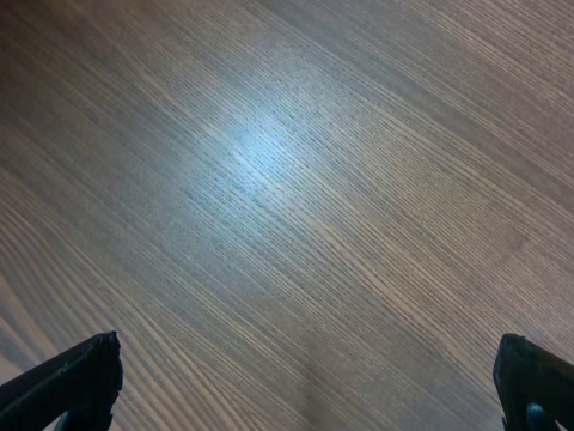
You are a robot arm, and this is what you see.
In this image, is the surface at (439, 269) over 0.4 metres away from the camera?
no
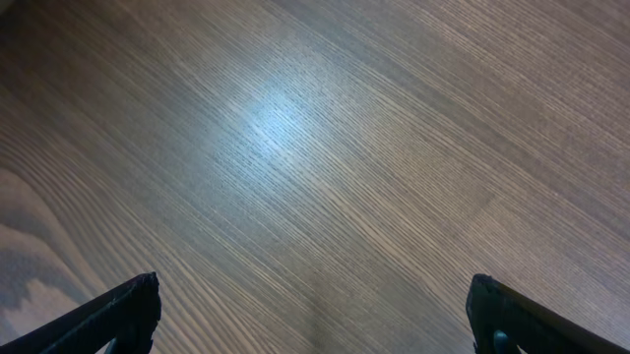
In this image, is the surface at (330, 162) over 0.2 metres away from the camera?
yes
